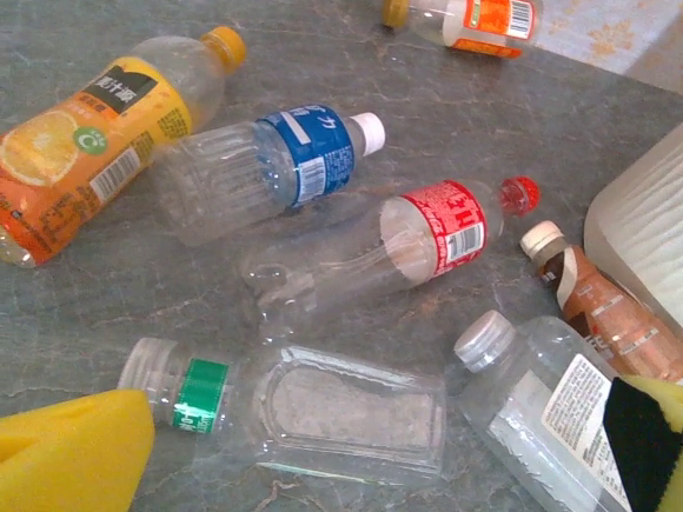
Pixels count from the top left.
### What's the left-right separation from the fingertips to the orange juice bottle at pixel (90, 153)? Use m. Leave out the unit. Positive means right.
-0.157

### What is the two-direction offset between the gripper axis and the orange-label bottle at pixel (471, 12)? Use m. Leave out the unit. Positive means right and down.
(+0.090, -0.068)

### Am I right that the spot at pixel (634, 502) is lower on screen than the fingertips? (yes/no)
yes

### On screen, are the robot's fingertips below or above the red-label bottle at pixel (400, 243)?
below

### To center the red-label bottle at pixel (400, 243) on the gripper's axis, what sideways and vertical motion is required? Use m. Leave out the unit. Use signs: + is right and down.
(+0.015, +0.061)

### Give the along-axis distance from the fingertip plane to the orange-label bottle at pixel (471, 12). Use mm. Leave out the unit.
427

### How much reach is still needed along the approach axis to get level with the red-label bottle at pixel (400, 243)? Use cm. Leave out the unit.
18.9

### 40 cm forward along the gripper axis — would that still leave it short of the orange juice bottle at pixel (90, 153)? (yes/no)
no

